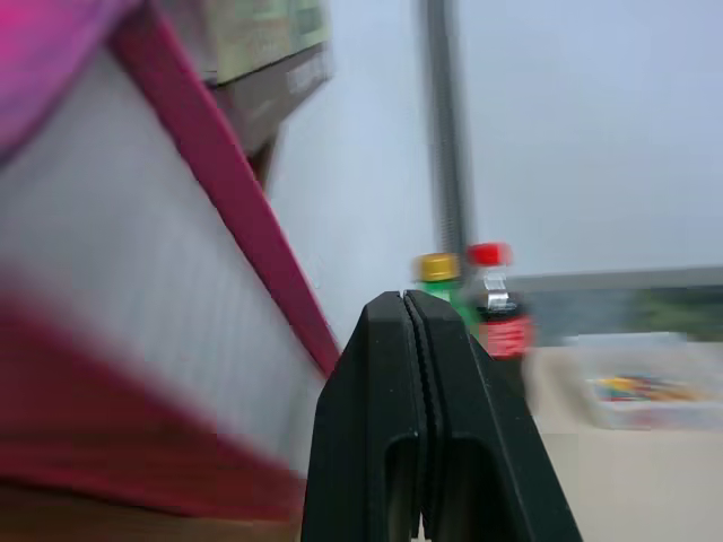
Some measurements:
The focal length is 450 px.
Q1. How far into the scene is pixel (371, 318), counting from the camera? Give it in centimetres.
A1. 7.8

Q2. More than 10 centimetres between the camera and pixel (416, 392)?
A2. no

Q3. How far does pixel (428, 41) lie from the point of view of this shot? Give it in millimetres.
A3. 664

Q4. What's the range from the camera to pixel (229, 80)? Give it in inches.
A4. 6.8

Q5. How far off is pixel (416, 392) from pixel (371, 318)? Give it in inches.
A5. 0.6

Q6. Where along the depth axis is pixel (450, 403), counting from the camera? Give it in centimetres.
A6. 6.3

